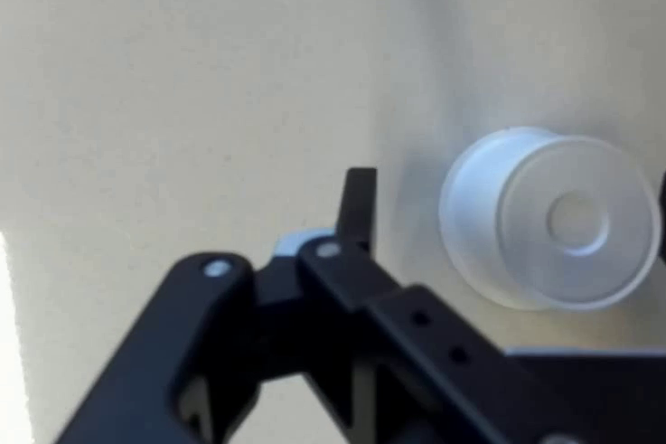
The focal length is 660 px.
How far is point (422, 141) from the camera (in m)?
0.189
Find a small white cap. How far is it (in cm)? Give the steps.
Position in the image: (548, 208)
Edges: (549, 132), (549, 307)
Apparent span = 307 - 132 = 175 px
Actual span ≈ 3.8 cm
Distance from the camera = focal length · actual span / apparent span = 660 · 3.8 / 175 = 14.3 cm
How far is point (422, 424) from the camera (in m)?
0.082
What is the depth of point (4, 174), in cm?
18.2
